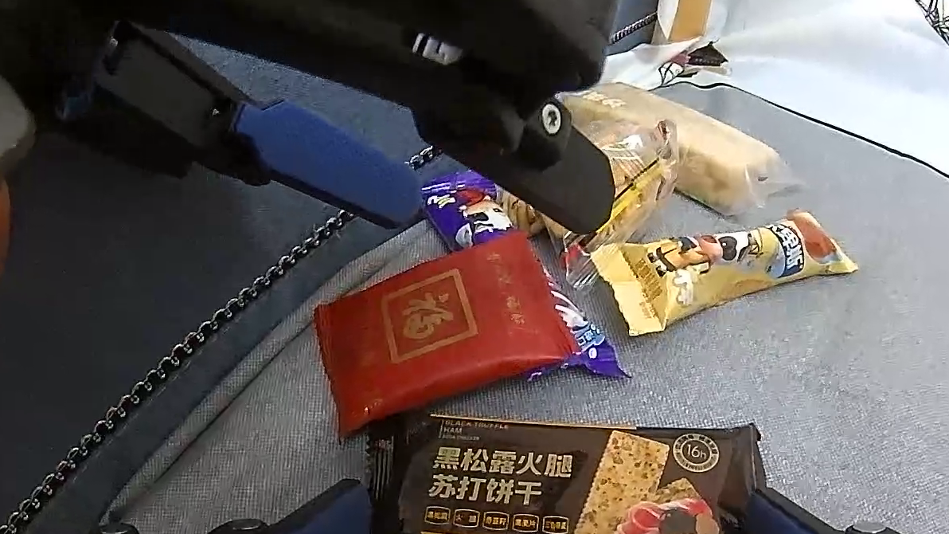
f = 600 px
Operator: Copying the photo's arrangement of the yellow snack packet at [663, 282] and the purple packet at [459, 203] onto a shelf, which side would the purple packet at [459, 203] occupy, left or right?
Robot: left
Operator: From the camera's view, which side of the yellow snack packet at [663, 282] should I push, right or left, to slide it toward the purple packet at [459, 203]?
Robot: right
